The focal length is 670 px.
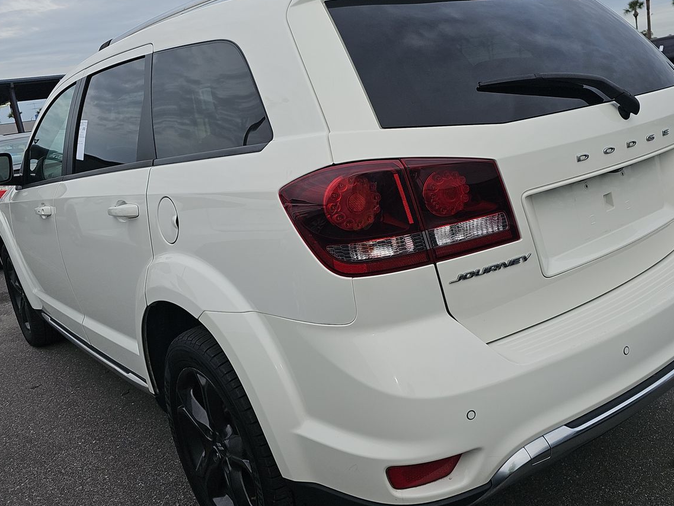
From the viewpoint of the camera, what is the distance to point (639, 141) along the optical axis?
2.00 m

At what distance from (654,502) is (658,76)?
1.46 meters

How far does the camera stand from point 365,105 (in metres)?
1.71

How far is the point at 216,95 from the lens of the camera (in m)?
2.13

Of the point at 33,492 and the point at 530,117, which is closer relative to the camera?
the point at 530,117

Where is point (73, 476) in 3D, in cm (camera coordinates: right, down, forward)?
(-114, 97, 301)

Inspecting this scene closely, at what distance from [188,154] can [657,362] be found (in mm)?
1587

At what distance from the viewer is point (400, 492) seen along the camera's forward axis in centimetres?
170

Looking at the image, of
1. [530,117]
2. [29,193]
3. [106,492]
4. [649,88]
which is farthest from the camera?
[29,193]

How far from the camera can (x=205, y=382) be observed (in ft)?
7.17

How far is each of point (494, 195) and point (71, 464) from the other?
2410 mm

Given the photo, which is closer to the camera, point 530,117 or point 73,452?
point 530,117

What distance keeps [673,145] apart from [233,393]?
1621mm

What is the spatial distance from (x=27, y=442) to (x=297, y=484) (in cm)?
210

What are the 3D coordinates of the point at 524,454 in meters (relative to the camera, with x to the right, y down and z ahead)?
(0.47, 0.50, 1.69)

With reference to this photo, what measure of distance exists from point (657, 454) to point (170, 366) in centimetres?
183

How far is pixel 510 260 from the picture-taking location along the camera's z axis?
1726 millimetres

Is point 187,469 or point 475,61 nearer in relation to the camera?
point 475,61

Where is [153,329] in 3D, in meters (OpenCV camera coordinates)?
(-0.68, 0.28, 2.54)

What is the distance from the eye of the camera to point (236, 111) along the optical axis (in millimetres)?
2020

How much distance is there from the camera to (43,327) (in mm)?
4627

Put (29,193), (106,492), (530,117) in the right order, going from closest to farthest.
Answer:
(530,117) → (106,492) → (29,193)

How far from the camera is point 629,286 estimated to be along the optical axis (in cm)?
202
